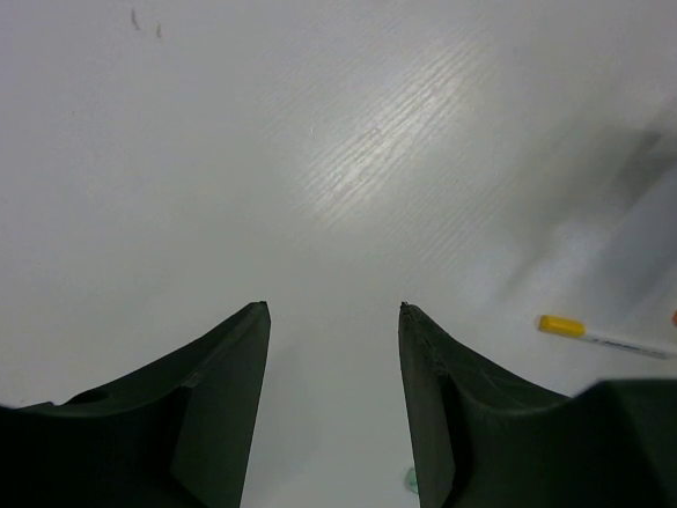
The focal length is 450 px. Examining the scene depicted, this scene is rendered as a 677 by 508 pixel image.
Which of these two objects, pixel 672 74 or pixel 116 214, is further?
pixel 672 74

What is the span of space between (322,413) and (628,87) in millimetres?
345

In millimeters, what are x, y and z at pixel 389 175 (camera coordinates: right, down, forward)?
(37, -56, 325)

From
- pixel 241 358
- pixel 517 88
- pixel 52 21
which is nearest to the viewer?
pixel 241 358

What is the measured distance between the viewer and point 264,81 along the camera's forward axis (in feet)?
1.035

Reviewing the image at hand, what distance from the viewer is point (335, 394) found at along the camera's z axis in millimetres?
319

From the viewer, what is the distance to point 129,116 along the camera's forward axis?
304 millimetres

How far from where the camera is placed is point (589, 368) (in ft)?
1.127

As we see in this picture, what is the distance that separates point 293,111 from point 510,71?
0.167 meters

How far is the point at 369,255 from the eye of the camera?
0.323m

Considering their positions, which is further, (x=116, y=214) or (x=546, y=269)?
(x=546, y=269)

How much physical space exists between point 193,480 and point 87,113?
0.290 meters

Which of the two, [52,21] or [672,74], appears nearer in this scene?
[52,21]

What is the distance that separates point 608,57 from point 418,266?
22.5 cm

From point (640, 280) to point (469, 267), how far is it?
5.68 inches

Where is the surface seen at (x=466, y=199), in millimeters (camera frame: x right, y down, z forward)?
(95, -40, 333)

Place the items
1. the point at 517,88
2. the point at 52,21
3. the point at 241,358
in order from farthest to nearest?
the point at 517,88 > the point at 52,21 > the point at 241,358

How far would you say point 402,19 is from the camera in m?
0.328

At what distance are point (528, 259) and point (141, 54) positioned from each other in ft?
1.013

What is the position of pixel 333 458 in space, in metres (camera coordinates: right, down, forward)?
(-0.003, 0.145, 0.318)

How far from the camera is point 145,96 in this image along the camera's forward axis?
305 millimetres

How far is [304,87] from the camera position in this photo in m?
0.319

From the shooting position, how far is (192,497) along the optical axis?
0.083 m
